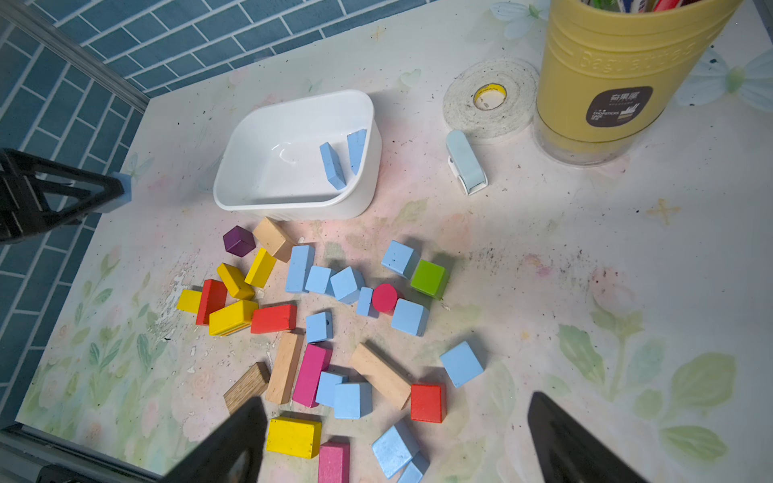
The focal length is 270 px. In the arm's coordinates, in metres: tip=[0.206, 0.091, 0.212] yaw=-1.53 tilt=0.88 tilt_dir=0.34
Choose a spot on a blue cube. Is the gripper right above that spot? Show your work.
Blue cube: at (463, 366)
Spot straight below the gripper: (456, 379)
Gap right in the image ≈ 0.006 m
Gap up in the image ≈ 0.011 m
Image right, in the arm's axes = (cos(yaw), sin(yaw)) = (cos(-1.53), sin(-1.53)) = (0.041, -0.999)
Image up, in the arm's axes = (-sin(yaw), cos(yaw)) = (0.999, 0.041)
Move = gap right · image right + gap up · image up = 0.006 · (0.041, -0.999) + 0.011 · (0.999, 0.041) = (0.011, -0.006) m
Target = tip + move = (0.206, 0.091) + (0.011, -0.006) = (0.217, 0.085) m
Length of the move = √(0.011² + (-0.006)²) = 0.013 m
Lined up (within 0.02 m)? 0.013 < 0.02, so yes
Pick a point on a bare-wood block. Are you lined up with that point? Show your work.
Bare-wood block: at (251, 386)
Spot straight below the gripper: (456, 379)
Gap right in the image ≈ -0.255 m
Gap up in the image ≈ -0.014 m
Image right, in the arm's axes = (cos(yaw), sin(yaw)) = (cos(-1.53), sin(-1.53)) = (0.041, -0.999)
Image up, in the arm's axes = (-sin(yaw), cos(yaw)) = (0.999, 0.041)
Move = gap right · image right + gap up · image up = -0.255 · (0.041, -0.999) + (-0.014) · (0.999, 0.041) = (-0.024, 0.254) m
Target = tip + move = (0.206, 0.091) + (-0.024, 0.254) = (0.182, 0.345) m
Length of the move = √((-0.024)² + 0.254²) = 0.255 m
Lined up (within 0.02 m)? 0.255 ≥ 0.02, so no
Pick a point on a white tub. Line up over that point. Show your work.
White tub: at (272, 180)
Spot straight below the gripper: (456, 379)
Gap right in the image ≈ -0.289 m
Gap up in the image ≈ 0.282 m
Image right, in the arm's axes = (cos(yaw), sin(yaw)) = (cos(-1.53), sin(-1.53)) = (0.041, -0.999)
Image up, in the arm's axes = (-sin(yaw), cos(yaw)) = (0.999, 0.041)
Move = gap right · image right + gap up · image up = -0.289 · (0.041, -0.999) + 0.282 · (0.999, 0.041) = (0.270, 0.300) m
Target = tip + move = (0.206, 0.091) + (0.270, 0.300) = (0.476, 0.391) m
Length of the move = √(0.270² + 0.300²) = 0.404 m
Already lined up (within 0.02 m)? 0.404 ≥ 0.02, so no
